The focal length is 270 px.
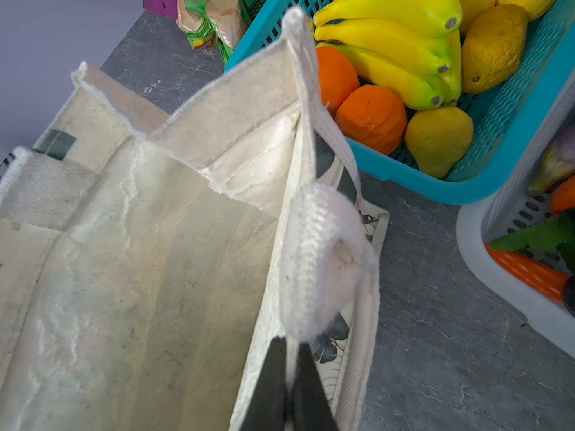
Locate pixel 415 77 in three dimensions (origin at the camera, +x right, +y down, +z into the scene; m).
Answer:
(0.115, -0.116, 0.240)

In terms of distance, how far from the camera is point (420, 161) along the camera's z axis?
267 millimetres

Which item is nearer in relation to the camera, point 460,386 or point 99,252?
point 99,252

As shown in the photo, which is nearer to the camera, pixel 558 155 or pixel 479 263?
pixel 479 263

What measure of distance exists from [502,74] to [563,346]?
215 millimetres

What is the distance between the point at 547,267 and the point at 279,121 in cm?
25.5

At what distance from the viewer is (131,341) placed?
8.27 inches

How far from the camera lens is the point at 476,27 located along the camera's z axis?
0.256 metres

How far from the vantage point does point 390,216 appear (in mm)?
301

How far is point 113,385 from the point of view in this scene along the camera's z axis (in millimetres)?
200

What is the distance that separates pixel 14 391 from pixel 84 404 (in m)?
0.040

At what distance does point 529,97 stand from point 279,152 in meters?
0.178

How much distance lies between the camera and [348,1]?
27.4 centimetres

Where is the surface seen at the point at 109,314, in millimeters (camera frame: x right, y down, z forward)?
(-125, 64, 197)

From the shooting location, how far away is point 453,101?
25.0cm

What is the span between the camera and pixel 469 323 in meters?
0.263

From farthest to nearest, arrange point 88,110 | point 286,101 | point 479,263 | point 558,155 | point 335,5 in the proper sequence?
point 335,5, point 558,155, point 479,263, point 88,110, point 286,101

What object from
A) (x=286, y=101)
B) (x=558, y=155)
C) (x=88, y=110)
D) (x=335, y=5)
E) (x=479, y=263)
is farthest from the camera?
(x=335, y=5)

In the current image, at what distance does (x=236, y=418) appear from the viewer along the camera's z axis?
113 millimetres

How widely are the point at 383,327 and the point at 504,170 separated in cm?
17.6

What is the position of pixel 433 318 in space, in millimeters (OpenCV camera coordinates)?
(140, 91, 273)

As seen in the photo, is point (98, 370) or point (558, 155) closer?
point (98, 370)
